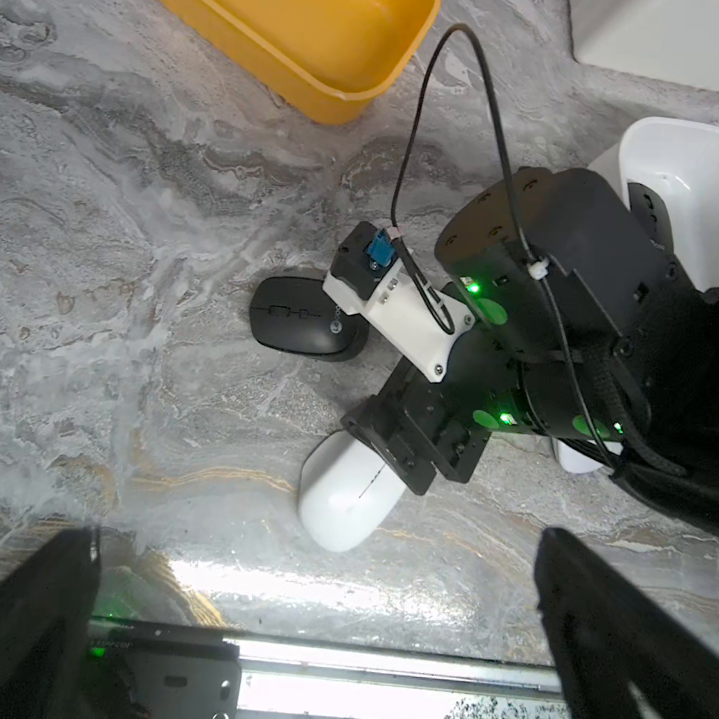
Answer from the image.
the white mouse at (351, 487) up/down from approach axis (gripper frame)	down 185 mm
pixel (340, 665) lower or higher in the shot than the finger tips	lower
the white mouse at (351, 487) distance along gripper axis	185 mm
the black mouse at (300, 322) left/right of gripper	left
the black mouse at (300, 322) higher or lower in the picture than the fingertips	higher
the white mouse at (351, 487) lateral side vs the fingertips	right
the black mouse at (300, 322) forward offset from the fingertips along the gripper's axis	252 mm
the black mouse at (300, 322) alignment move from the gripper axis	left 13 mm, down 92 mm
